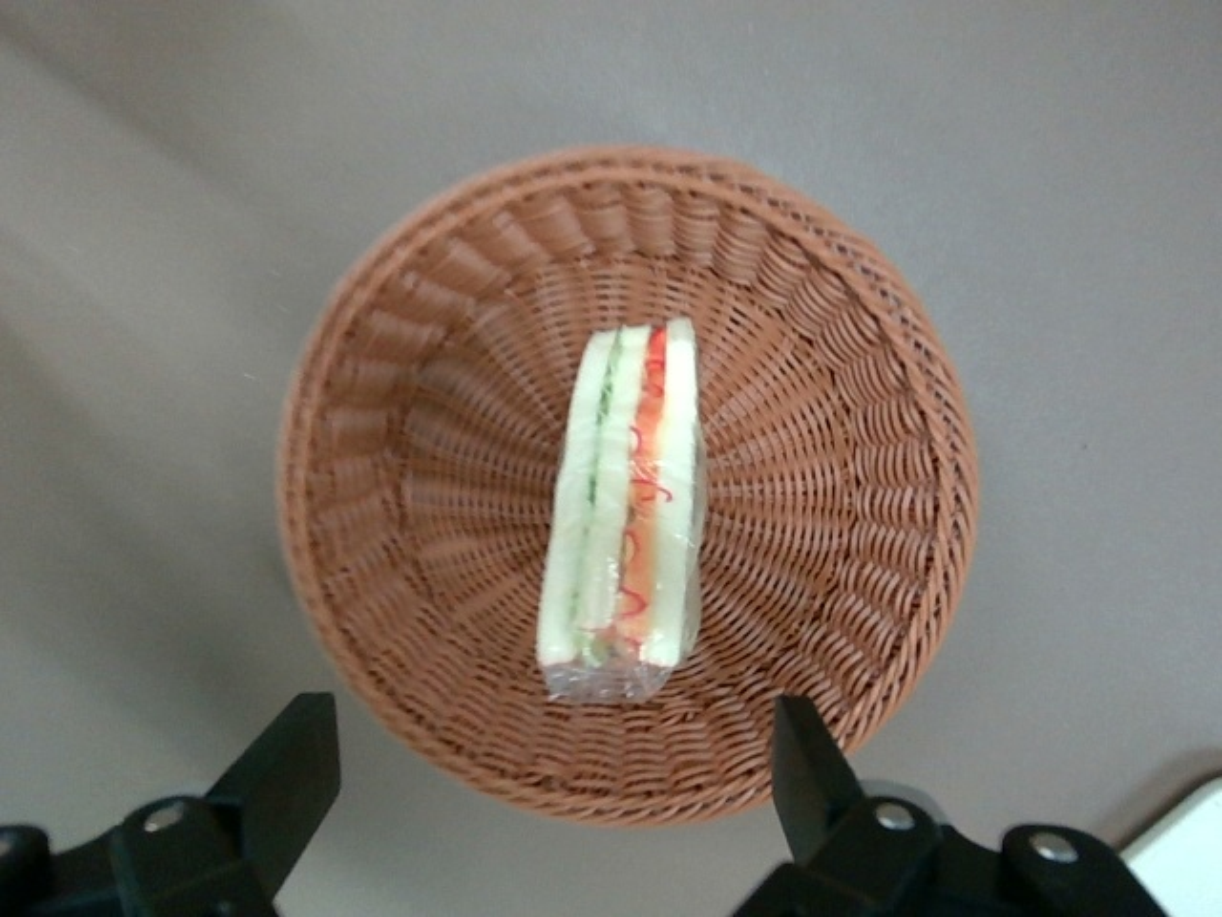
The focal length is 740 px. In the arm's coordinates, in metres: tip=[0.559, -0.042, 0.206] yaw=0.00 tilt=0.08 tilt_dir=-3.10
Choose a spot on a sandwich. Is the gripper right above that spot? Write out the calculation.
Sandwich: at (627, 516)
Spot straight below the gripper: (599, 582)
Gap right in the image: about 0.009 m
Gap up in the image: about 0.019 m
Image right, in the arm's axes = (cos(yaw), sin(yaw)) = (cos(0.00), sin(0.00)) = (1.000, 0.000)
Image up, in the arm's axes = (-sin(yaw), cos(yaw)) = (0.000, 1.000)
Move = gap right * image right + gap up * image up = 0.009 * (1.000, 0.000) + 0.019 * (0.000, 1.000) = (0.009, 0.019) m
New position = tip + move = (0.559, -0.042) + (0.009, 0.019) = (0.568, -0.023) m
Distance to move = sqrt(0.009^2 + 0.019^2) = 0.021 m
Lined up (within 0.02 m)? 0.021 >= 0.02, so no
